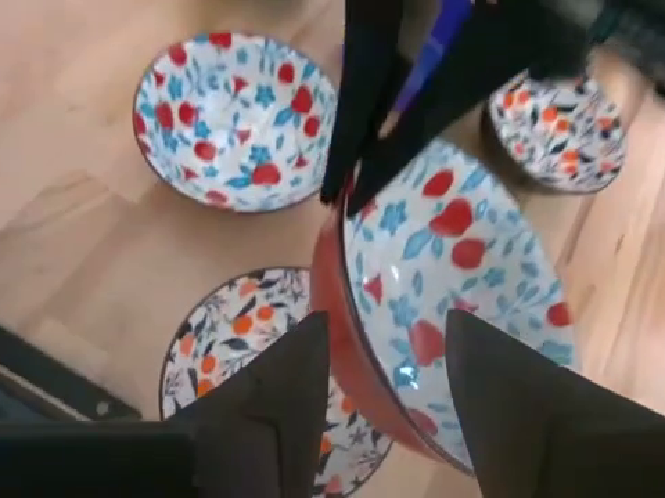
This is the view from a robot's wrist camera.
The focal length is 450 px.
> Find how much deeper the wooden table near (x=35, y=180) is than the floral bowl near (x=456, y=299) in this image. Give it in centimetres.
About 8.3 cm.
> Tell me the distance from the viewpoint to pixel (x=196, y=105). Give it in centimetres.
Estimated at 28.8 cm.
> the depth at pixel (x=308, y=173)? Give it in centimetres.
Close to 29.0 cm.
